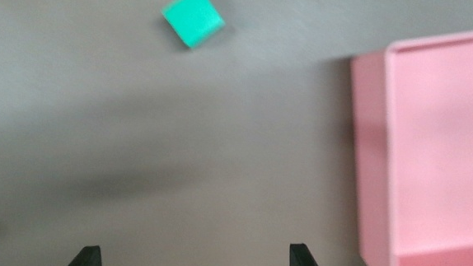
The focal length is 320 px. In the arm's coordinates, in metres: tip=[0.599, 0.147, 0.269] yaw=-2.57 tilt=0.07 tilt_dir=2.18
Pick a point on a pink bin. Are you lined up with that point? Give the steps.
Pink bin: pixel (415, 88)
Spot straight below the gripper: (206, 139)
Gap right in the picture ≈ 0.281 m
Gap up in the picture ≈ 0.067 m
Picture right, in the arm's axes = (cos(yaw), sin(yaw)) = (cos(-2.57), sin(-2.57)) = (-0.841, -0.541)
Picture up, in the arm's axes = (-sin(yaw), cos(yaw)) = (0.541, -0.841)
Move = gap right · picture right + gap up · picture up = 0.281 · (-0.841, -0.541) + 0.067 · (0.541, -0.841) = (-0.200, -0.208) m
Goal = tip + move = (0.599, 0.147) + (-0.200, -0.208) = (0.399, -0.061) m
Length of the move = √((-0.200)² + (-0.208)²) = 0.289 m
Lined up (within 0.02 m)? 0.289 ≥ 0.02, so no
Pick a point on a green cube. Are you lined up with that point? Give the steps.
Green cube: pixel (192, 16)
Spot straight below the gripper: (206, 139)
Gap right in the picture ≈ -0.012 m
Gap up in the picture ≈ 0.150 m
Picture right, in the arm's axes = (cos(yaw), sin(yaw)) = (cos(-2.57), sin(-2.57)) = (-0.841, -0.541)
Picture up, in the arm's axes = (-sin(yaw), cos(yaw)) = (0.541, -0.841)
Move = gap right · picture right + gap up · picture up = -0.012 · (-0.841, -0.541) + 0.150 · (0.541, -0.841) = (0.091, -0.120) m
Goal = tip + move = (0.599, 0.147) + (0.091, -0.120) = (0.690, 0.027) m
Length of the move = √(0.091² + (-0.120)²) = 0.151 m
Lined up (within 0.02 m)? 0.151 ≥ 0.02, so no
